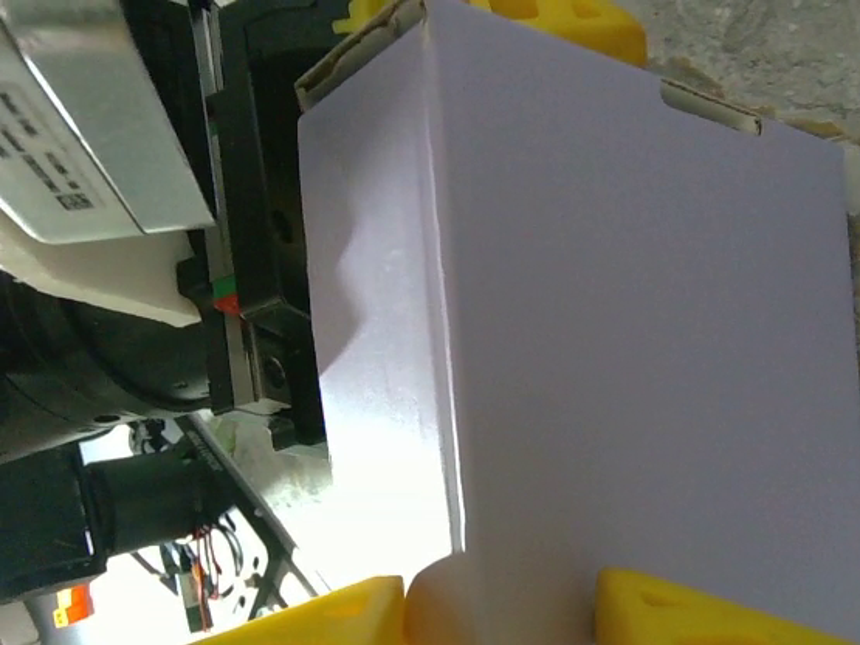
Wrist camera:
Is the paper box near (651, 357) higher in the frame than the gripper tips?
yes
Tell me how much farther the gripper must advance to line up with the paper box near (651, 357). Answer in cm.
3.1
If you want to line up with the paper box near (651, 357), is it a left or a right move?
right
